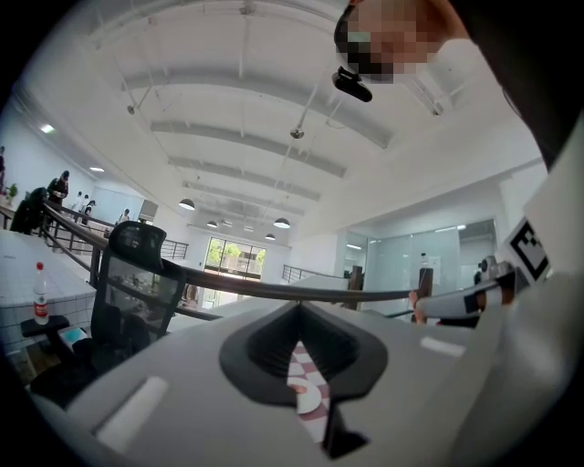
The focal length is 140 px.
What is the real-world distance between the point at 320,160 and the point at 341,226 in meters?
1.774

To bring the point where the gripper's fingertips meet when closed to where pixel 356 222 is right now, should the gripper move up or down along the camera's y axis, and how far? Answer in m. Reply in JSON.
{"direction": "up", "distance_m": 0.321}

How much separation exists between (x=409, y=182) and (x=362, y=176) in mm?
1287

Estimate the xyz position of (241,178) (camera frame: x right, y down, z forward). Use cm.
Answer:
(-171.0, -175.3, 401.5)

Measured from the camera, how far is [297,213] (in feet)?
18.941

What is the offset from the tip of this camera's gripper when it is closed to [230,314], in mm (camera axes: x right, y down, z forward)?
(-968, 1137, 1643)

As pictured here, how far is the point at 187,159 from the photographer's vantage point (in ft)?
11.429

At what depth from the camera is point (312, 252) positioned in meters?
4.787

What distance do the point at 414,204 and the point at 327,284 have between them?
199.4 centimetres

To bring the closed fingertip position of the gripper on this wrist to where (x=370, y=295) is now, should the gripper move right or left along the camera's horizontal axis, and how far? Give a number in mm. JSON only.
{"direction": "right", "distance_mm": 508}

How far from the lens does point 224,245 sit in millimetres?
5436

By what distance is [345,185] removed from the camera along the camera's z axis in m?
3.587

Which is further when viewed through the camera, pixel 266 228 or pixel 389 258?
pixel 266 228

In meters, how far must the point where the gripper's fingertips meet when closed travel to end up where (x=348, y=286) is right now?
2.821

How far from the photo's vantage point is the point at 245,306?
1.810 metres

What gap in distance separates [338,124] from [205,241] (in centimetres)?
610.2

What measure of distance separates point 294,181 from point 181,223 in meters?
5.240

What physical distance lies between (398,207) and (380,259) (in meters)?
2.483

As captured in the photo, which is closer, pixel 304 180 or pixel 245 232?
pixel 304 180

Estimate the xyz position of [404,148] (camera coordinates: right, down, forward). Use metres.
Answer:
(1.982, -1.559, 1.875)

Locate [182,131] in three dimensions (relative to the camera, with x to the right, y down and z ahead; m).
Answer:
(-2.703, -2.434, 2.269)

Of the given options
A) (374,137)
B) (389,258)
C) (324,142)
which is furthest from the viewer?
(389,258)

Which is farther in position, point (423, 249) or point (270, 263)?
point (270, 263)

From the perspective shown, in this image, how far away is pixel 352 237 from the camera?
170.58 inches

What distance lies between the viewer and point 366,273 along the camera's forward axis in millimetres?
3980

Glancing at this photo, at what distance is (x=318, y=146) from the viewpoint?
108.58 inches

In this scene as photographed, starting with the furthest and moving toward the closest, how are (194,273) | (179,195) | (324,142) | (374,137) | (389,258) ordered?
(179,195)
(389,258)
(324,142)
(374,137)
(194,273)
